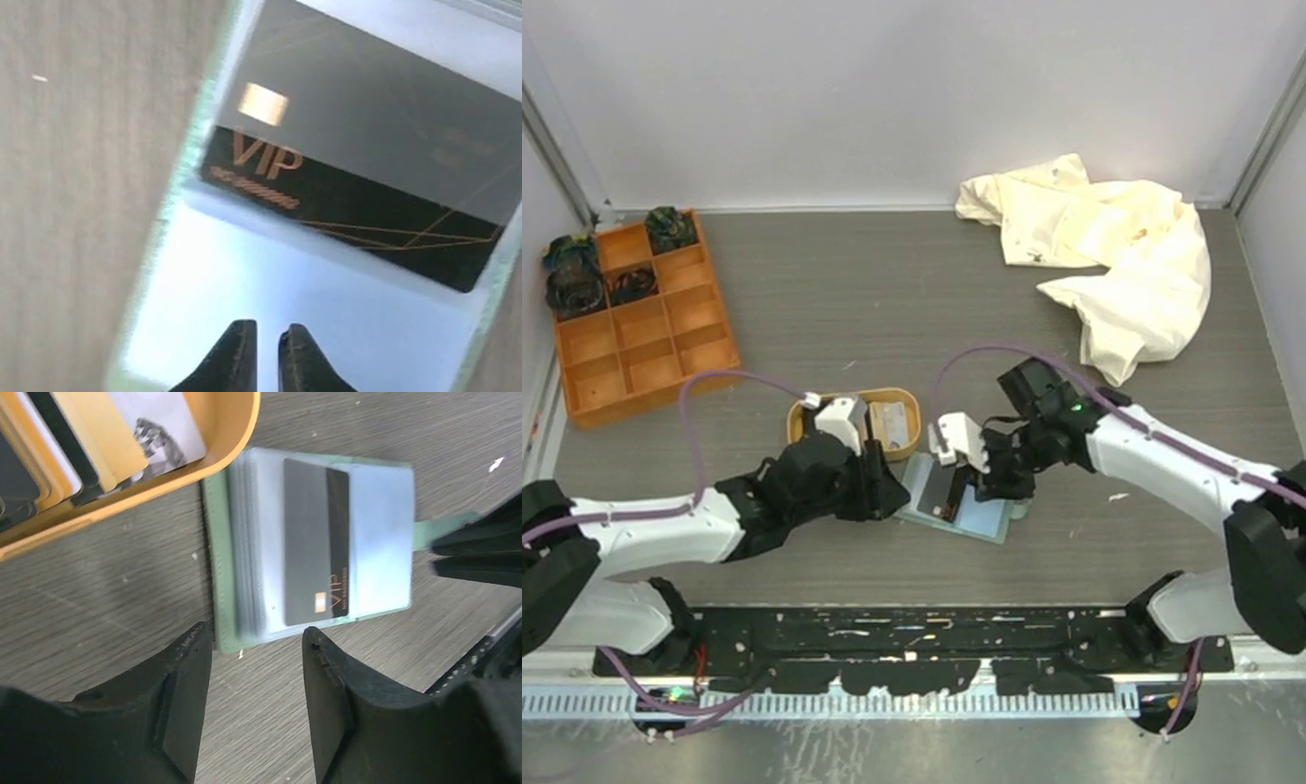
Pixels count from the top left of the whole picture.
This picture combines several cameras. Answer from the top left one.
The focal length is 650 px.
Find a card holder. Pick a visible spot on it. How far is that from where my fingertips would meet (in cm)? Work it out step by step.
Where the fingertips would meet: at (263, 338), depth ≈ 14.9 cm
Card holder: at (293, 297), depth ≈ 19.0 cm
Forward = object depth - fingertip depth = 19.0 - 14.9 = 4.1 cm
Right of the fingertips ≈ 0.8 cm
Down from the fingertips ≈ -0.7 cm
Distance = sqrt(forward^2 + right^2 + down^2) = sqrt(4.1^2 + 0.8^2 + (-0.7)^2) = 4.2 cm
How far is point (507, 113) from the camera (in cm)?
17.2
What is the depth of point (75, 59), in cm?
18.9
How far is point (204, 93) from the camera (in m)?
0.190
